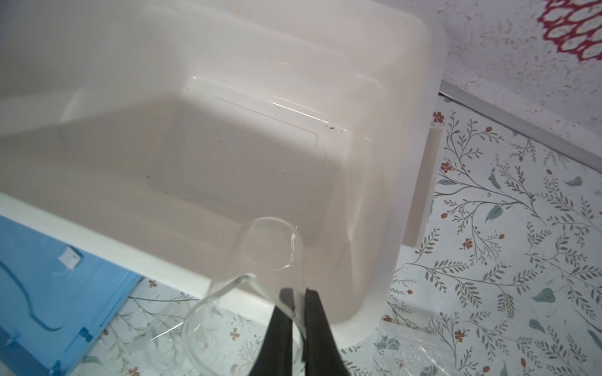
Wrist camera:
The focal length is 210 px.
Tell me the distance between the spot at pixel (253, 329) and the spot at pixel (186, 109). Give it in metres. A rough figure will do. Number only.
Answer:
0.32
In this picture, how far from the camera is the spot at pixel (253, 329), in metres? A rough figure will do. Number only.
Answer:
0.28
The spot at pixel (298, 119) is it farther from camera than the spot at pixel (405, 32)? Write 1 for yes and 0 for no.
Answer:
1
